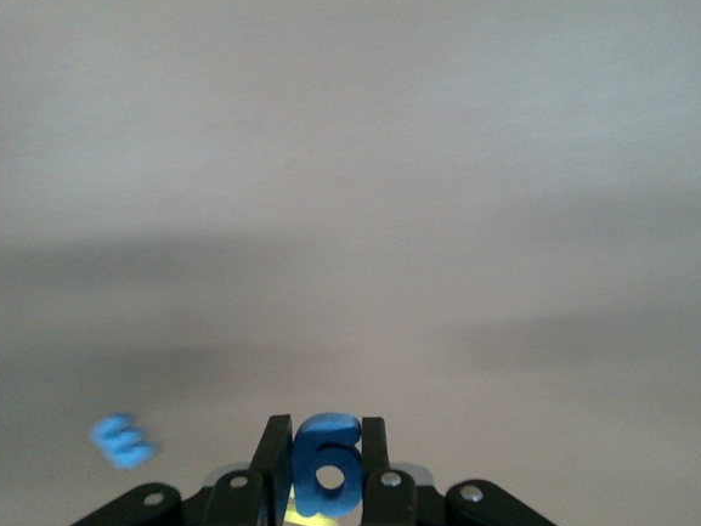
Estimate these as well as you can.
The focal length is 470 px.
How far off is the surface at [278, 245] from the surface at [147, 426]? Round it.
~16 centimeters
Roughly how far is the surface at [327, 231] from the surface at [158, 437] in the actual scene? Round it.
~19 centimeters
please estimate depth for the surface at [359, 116]
Round it.
~29 centimeters
Can you tell how far the surface at [158, 437] is from the camera? Round it.
~34 centimeters
In this picture, how far from the camera is the surface at [408, 124]? Round it.
~30 centimeters
How far is the surface at [147, 426] from where the picture was taken? Round it.
~34 centimeters
